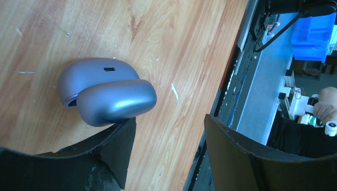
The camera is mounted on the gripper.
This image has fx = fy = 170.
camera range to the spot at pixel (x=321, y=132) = 90cm.
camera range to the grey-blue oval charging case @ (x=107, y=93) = 11cm.
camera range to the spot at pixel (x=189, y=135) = 28cm.
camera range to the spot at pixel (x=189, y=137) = 28cm.
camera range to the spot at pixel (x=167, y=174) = 26cm.
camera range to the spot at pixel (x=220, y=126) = 11cm.
